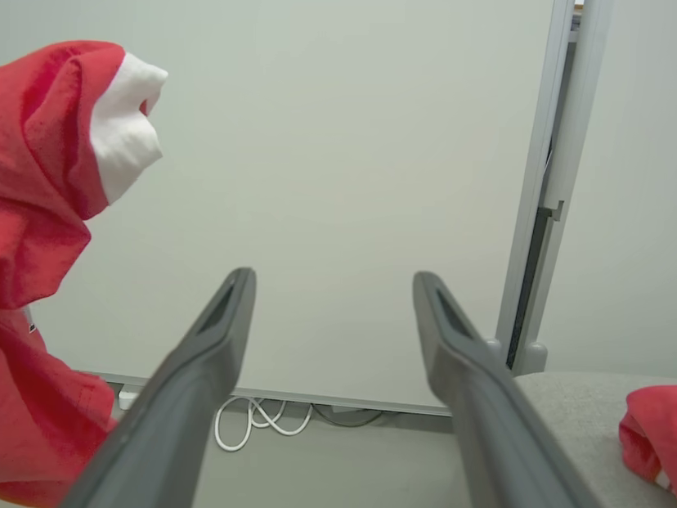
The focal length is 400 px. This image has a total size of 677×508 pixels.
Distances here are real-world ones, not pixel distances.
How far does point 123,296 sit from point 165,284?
0.318 feet

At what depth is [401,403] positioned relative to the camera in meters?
0.79

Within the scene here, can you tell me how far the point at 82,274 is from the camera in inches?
30.46

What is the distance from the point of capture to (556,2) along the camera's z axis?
0.56 metres

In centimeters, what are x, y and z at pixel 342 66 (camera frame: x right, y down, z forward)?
(0.4, -28.4, 61.3)

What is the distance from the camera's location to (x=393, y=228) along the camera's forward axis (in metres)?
0.68

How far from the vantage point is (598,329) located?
0.70 meters

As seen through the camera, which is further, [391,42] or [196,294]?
[196,294]

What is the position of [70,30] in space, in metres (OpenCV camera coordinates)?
(-0.433, -0.361, 0.635)

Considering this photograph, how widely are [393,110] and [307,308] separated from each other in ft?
1.23

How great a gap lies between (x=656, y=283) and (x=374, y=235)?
48.1cm

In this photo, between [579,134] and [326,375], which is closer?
[579,134]

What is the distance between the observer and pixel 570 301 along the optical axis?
0.69 metres

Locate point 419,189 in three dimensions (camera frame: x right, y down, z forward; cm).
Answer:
(13.0, -10.5, 65.8)

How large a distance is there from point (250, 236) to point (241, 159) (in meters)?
0.13

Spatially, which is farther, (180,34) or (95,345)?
(95,345)

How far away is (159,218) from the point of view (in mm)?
722

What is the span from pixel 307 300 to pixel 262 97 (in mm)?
356

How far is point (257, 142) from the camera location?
66.2cm

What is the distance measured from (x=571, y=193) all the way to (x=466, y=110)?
21.4 centimetres

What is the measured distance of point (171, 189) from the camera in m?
0.70
